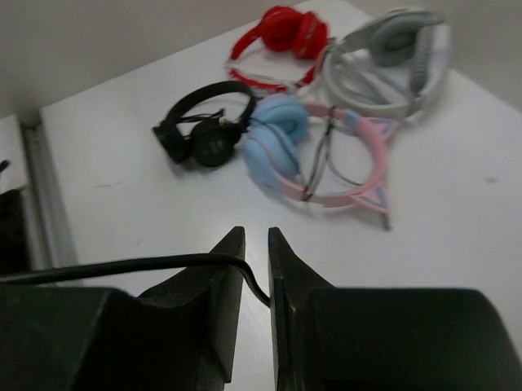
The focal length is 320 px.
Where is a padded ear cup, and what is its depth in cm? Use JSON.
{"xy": [281, 110], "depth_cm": 45.0}
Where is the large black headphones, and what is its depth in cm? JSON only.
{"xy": [213, 138], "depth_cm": 46.4}
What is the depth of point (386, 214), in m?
0.429
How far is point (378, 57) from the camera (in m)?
0.575
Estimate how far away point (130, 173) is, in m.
0.509
